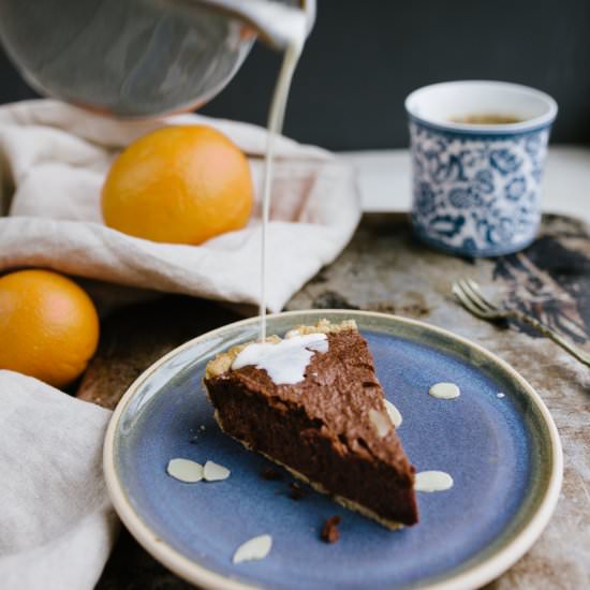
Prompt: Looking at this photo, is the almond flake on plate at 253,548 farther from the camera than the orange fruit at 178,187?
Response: Nope.

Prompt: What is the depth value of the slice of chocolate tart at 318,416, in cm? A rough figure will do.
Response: 51 centimeters.

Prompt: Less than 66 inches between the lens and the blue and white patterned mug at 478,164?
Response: Yep.

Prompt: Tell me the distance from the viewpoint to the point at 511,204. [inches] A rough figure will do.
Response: 27 inches.

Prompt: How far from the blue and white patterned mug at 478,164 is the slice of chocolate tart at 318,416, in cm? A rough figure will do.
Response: 23 centimeters.

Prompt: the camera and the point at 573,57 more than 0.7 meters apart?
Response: Yep.

